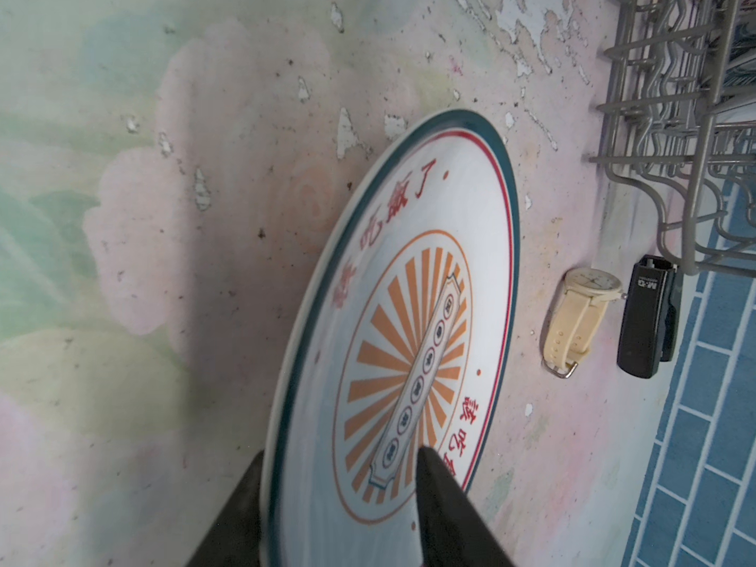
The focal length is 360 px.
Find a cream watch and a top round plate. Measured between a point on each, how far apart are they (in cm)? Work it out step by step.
Cream watch: at (590, 286), depth: about 24.2 cm
Top round plate: at (392, 373), depth: about 12.7 cm
Gap in the image plane: about 15.2 cm
Depth gap = 24.2 - 12.7 = 11.5 cm
Straight-line distance = sqrt(gap in the image plane^2 + depth gap^2) = sqrt(15.2^2 + 11.5^2) = 19.1 cm
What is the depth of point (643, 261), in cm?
33.8
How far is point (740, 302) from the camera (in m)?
0.48
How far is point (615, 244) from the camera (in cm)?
29.8
